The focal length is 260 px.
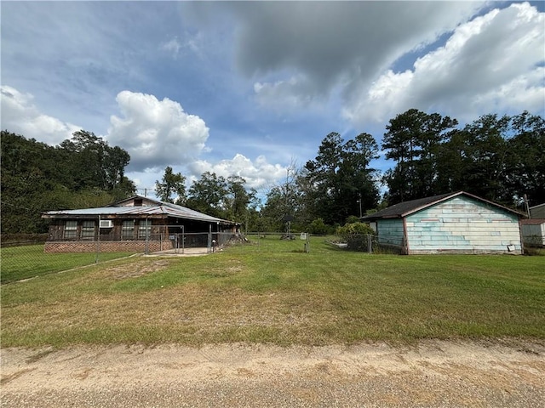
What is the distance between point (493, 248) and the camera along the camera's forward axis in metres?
15.5

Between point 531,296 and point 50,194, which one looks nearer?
point 531,296

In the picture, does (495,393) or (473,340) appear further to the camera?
(473,340)

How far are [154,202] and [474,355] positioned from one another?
2976 centimetres

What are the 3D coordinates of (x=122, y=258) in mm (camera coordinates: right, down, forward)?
(-7347, 2685, 12930)

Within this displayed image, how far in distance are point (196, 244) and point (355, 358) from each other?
18.4 meters

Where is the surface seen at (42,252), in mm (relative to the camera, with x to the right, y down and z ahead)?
(-15825, 3305, 18172)

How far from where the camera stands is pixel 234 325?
4441 mm

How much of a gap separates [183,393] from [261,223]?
110ft

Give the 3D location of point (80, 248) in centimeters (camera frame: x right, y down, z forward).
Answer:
(-1348, 314, 1856)

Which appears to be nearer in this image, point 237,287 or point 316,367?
point 316,367

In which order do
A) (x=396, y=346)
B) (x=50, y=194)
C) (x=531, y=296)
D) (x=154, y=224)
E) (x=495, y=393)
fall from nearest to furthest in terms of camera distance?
(x=495, y=393), (x=396, y=346), (x=531, y=296), (x=154, y=224), (x=50, y=194)

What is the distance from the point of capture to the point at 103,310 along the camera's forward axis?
529 cm

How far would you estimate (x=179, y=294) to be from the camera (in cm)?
646

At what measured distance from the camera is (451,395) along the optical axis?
2568 mm

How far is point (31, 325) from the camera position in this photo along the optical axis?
14.8ft

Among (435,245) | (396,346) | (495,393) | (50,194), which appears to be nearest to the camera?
(495,393)

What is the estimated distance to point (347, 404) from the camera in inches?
96.0

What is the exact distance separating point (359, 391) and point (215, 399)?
142 cm

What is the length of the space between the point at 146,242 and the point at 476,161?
142ft

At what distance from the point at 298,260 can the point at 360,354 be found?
8652 millimetres

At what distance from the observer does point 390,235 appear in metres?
18.0

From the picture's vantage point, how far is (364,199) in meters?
53.8
